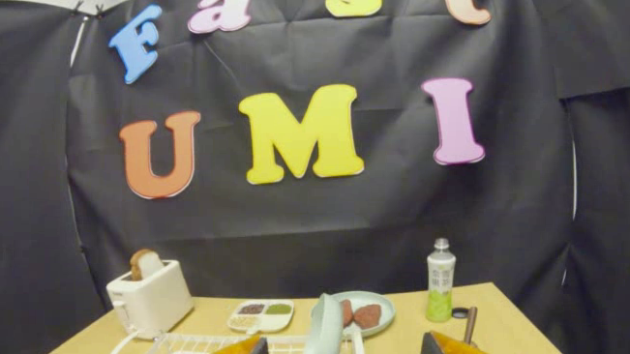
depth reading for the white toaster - 582mm
